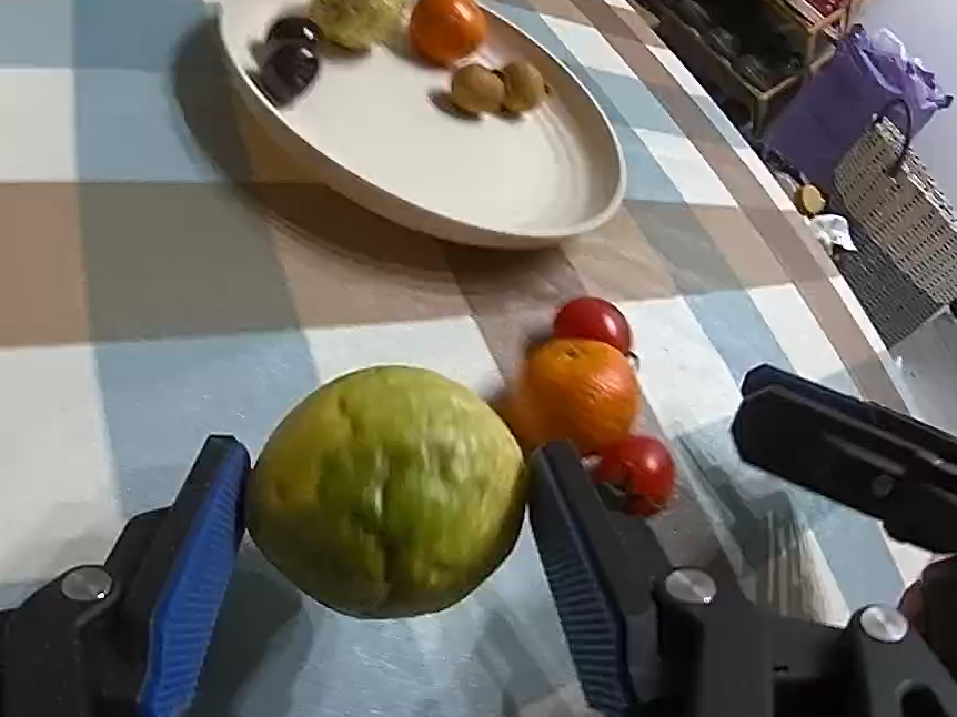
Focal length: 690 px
Prompt: How far should the jaws open to grab the green-yellow wrinkled fruit @ 384,497? Report lengths in centimeters. Return JSON.
Response: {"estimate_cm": 4.7}

